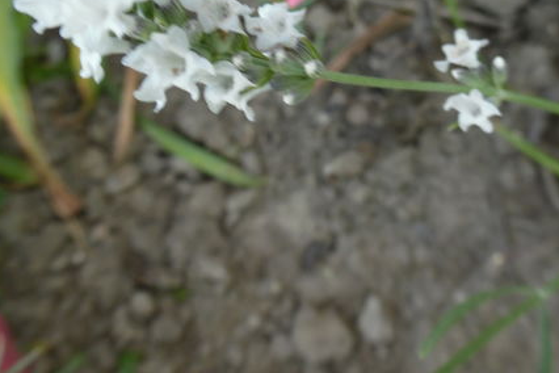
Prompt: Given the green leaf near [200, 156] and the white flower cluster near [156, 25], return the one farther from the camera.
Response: Comparing how far the green leaf near [200, 156] and the white flower cluster near [156, 25] are from the camera, the farther is the green leaf.

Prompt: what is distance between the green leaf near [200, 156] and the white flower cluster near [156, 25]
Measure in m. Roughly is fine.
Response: The straight-line distance between the green leaf near [200, 156] and the white flower cluster near [156, 25] is 0.09 m.

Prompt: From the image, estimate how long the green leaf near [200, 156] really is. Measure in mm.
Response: Along its longest axis, the green leaf near [200, 156] measures 32 mm.

